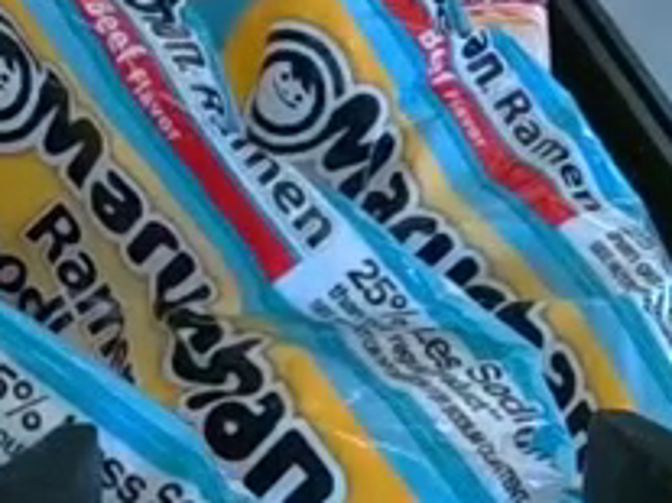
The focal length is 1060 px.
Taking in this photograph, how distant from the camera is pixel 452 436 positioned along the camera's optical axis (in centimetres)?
12.0

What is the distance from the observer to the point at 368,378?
121mm

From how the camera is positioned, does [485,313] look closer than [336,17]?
Yes

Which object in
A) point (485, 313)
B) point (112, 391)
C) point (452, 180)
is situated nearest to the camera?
point (112, 391)

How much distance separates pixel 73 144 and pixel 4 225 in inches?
0.70

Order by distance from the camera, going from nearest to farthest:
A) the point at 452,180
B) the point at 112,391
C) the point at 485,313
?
the point at 112,391, the point at 485,313, the point at 452,180

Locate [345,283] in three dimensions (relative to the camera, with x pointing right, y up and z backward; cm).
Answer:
(0.1, -0.4, -13.2)

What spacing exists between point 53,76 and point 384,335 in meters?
0.06

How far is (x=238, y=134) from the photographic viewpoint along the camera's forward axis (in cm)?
13.9

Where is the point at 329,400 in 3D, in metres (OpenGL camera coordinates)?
(-0.001, -0.017, -0.118)

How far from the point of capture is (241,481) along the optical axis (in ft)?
0.37

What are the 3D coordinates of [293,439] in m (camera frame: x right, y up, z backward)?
(-0.005, -0.021, -0.116)

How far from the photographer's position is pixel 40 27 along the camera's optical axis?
0.14 metres

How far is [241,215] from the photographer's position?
13.3 cm

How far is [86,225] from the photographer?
5.56 inches

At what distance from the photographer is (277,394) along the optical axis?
118 millimetres

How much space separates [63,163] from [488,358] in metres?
0.06

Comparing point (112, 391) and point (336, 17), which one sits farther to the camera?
point (336, 17)

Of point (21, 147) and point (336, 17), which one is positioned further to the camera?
point (336, 17)

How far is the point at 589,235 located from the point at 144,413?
0.258 feet

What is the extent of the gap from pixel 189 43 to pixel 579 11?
241 mm

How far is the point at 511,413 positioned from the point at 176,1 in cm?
7.1

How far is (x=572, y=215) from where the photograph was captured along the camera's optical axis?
0.16m
